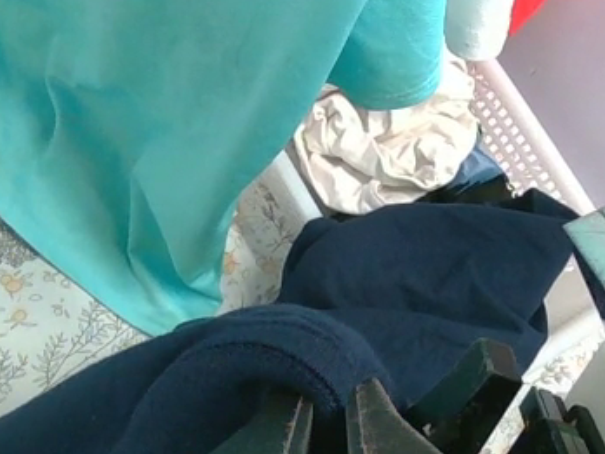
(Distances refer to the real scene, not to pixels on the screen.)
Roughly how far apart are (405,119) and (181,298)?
9.38 inches

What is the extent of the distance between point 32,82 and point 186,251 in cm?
18.5

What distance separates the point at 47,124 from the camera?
530mm

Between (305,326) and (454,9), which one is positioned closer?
(305,326)

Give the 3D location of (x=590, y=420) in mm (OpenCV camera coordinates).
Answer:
(76, 51, 171)

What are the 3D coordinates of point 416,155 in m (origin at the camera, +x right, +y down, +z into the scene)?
(0.095, -0.058, 0.566)

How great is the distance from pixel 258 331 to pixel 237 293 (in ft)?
1.498

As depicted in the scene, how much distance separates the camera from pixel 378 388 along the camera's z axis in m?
0.123

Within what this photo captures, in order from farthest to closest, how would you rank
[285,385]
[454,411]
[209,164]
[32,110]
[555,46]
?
[555,46], [32,110], [209,164], [454,411], [285,385]

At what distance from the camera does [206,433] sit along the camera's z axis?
125 millimetres

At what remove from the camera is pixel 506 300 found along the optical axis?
1.555 ft

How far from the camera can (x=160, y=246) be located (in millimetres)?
518

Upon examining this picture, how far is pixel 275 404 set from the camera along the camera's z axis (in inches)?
4.45

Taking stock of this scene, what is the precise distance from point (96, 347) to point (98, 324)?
18mm

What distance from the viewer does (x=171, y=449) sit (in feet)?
0.419

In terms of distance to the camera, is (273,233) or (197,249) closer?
(197,249)

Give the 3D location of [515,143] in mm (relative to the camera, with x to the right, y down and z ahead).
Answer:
(202, -78, 639)

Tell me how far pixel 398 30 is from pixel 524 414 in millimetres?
161

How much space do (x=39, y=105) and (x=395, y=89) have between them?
0.327 meters

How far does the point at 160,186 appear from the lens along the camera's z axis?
474 millimetres

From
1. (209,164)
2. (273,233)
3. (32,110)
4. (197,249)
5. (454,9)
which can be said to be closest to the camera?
(454,9)

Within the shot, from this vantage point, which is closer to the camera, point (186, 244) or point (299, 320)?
point (299, 320)

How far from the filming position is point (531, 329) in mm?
460
